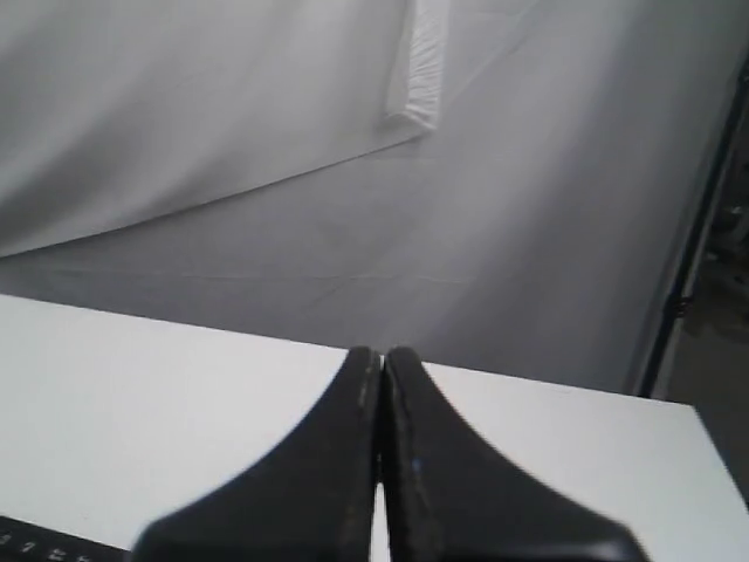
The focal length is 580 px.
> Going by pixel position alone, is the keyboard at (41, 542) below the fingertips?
Yes.
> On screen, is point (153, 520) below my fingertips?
Yes.
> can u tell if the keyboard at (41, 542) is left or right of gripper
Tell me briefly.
With the gripper as reference, the keyboard at (41, 542) sits to the left.
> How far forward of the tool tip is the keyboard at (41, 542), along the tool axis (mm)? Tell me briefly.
To be level with the keyboard at (41, 542), the gripper must still advance 220 millimetres.
